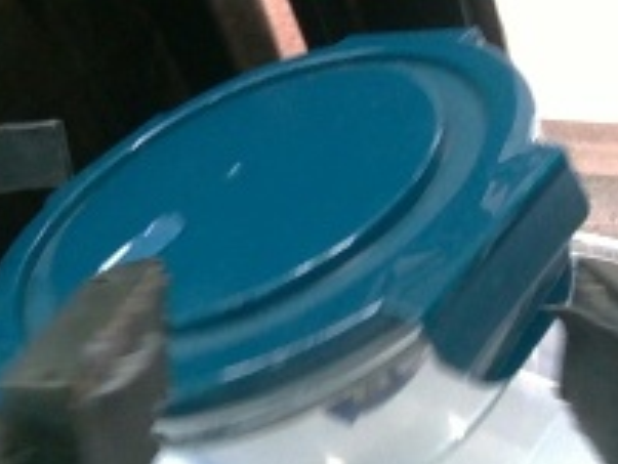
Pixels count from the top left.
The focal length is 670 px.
pixel [554, 32] distance from viewpoint = 1.8 metres
viewer distance to pixel [321, 357] = 0.1 metres
camera range to pixel [548, 44] = 1.8 metres
range pixel [545, 23] to pixel [551, 62] = 0.1 metres
camera range to pixel [81, 81] = 1.3 metres
